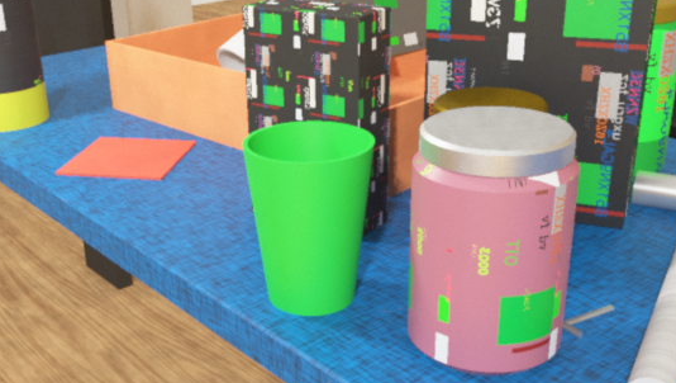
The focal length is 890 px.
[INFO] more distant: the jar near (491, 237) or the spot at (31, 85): spot at (31, 85)
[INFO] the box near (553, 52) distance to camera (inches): 25.3
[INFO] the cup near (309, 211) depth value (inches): 20.3
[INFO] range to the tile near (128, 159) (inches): 32.3
